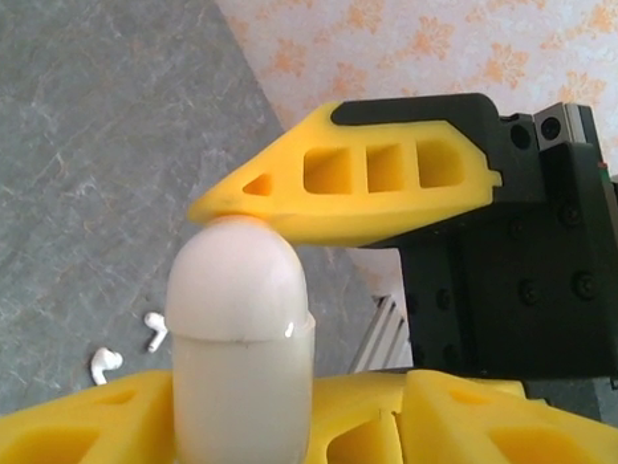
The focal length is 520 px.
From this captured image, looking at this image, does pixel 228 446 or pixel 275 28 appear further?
pixel 275 28

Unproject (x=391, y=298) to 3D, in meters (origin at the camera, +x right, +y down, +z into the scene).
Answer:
(0.128, 0.103, 0.825)

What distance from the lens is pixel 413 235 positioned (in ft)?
0.464

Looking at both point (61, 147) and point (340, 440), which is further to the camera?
point (61, 147)

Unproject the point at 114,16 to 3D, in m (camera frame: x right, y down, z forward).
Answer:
(-0.194, -0.215, 0.499)

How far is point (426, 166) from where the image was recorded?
12.0 cm

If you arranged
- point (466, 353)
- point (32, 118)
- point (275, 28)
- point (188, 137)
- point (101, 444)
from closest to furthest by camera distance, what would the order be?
point (101, 444), point (466, 353), point (32, 118), point (188, 137), point (275, 28)

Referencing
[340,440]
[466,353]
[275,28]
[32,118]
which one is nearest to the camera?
[340,440]

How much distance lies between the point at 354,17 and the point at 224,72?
189 mm

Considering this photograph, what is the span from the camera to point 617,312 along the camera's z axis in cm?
11.5

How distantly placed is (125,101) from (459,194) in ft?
1.415

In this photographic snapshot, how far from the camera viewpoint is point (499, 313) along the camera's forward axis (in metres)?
0.142

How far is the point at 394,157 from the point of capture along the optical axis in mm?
114

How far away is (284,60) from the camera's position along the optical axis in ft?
2.396

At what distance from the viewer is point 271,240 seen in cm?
7.9

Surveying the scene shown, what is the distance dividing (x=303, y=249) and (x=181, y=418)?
582 mm

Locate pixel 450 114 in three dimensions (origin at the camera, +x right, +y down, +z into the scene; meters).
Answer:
(0.031, -0.026, 0.115)

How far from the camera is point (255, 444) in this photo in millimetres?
72

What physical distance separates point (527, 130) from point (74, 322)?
1.102 feet

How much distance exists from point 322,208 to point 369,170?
1.8 centimetres

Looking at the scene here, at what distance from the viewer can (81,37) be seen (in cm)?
45.3

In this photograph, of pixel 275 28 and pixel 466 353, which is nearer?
pixel 466 353

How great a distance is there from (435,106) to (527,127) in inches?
1.03
